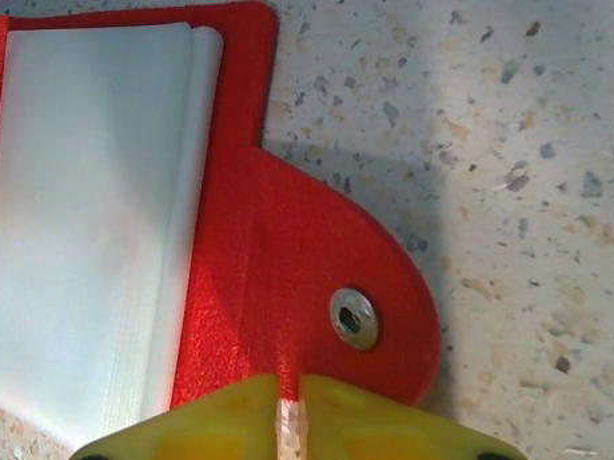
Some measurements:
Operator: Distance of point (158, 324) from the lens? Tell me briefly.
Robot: It's 10.7 cm away.
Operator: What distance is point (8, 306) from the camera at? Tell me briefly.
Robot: It's about 12.9 cm away.
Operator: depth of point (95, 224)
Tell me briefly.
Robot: Looks like 11.5 cm.
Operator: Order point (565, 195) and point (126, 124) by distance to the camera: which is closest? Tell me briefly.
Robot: Point (565, 195) is closer.
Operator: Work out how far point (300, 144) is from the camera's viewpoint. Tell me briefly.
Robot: Its depth is about 9.8 cm.
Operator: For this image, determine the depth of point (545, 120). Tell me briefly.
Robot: 7.8 cm or so.
